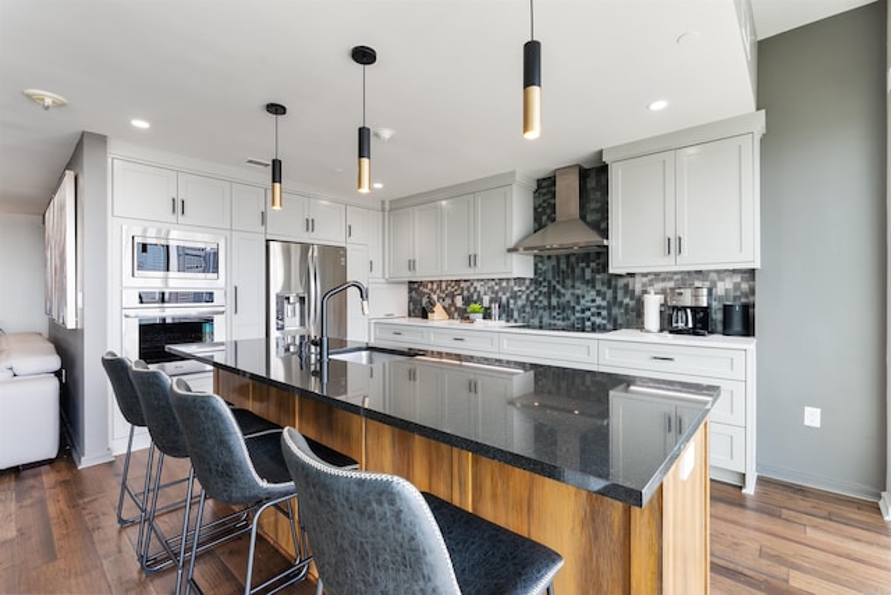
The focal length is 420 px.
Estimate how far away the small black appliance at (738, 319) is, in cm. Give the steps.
Edge pixels: (736, 302), (736, 336)
Real size: about 23.1 cm
Size in pixels = 336 - 302 = 34 px
Depth = focal length * real size / size in pixels = 420 * 23.1 / 34 = 285.4 cm
